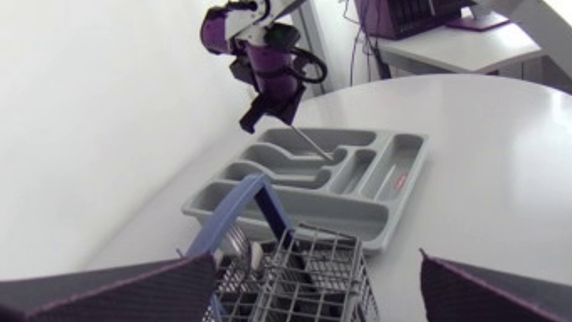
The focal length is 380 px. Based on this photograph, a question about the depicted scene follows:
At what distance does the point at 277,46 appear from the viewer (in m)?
0.466

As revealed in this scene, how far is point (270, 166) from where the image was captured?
76.4 centimetres

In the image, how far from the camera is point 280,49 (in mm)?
470

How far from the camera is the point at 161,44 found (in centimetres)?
88.7

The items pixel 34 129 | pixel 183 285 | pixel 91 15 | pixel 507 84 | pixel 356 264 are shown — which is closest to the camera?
pixel 183 285

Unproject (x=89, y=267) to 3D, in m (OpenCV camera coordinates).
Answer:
(-0.406, 0.212, 0.683)

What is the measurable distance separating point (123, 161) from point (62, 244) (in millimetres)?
231

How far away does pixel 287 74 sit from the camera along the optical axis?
0.513 metres

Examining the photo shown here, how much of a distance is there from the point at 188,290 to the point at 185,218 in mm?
661

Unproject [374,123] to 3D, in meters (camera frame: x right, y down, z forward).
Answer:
(0.193, -0.083, 0.810)

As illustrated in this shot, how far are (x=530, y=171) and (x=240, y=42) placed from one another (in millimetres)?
471

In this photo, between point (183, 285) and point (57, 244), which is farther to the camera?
point (57, 244)

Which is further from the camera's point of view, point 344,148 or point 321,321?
point 344,148

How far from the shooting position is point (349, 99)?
38.46 inches

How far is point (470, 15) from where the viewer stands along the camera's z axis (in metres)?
1.374

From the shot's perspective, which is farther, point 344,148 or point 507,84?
point 507,84

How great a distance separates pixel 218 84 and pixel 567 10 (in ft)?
4.704

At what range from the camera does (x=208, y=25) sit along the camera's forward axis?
0.464 m

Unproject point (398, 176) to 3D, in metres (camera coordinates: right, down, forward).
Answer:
(0.185, 0.026, 0.608)

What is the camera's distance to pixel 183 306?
8.5cm

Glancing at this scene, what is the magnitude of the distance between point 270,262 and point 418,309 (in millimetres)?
180

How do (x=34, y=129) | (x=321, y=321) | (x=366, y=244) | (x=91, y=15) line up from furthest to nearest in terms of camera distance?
(x=91, y=15) > (x=34, y=129) > (x=366, y=244) > (x=321, y=321)

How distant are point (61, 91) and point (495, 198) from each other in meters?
0.805
